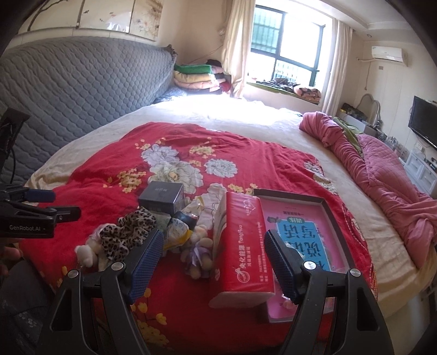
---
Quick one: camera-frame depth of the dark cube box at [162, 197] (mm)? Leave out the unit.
299
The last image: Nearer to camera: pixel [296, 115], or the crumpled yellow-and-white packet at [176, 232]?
crumpled yellow-and-white packet at [176, 232]
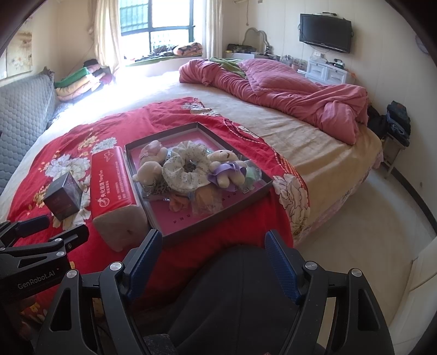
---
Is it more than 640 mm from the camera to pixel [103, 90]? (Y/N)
Y
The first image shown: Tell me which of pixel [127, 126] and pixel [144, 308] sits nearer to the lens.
pixel [144, 308]
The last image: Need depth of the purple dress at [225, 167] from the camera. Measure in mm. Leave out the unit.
264
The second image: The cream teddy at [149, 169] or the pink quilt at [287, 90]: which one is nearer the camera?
cream teddy
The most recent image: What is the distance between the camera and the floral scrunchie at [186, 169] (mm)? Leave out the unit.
279
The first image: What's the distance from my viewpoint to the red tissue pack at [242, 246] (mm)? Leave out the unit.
213
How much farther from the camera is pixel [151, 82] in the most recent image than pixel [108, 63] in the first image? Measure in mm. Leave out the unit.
584
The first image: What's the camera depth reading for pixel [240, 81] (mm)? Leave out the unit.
2221
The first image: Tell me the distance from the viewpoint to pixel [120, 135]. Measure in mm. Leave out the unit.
641
